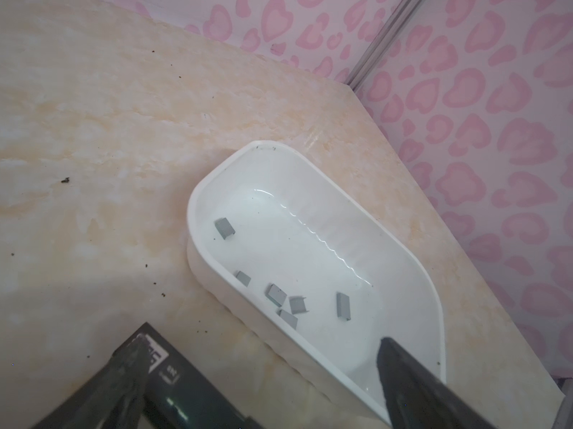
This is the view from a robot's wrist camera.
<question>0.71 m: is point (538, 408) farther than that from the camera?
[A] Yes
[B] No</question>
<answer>B</answer>
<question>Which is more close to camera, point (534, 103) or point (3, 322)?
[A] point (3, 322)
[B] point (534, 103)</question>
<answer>A</answer>
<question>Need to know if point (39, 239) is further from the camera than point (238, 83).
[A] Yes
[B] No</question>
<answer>B</answer>
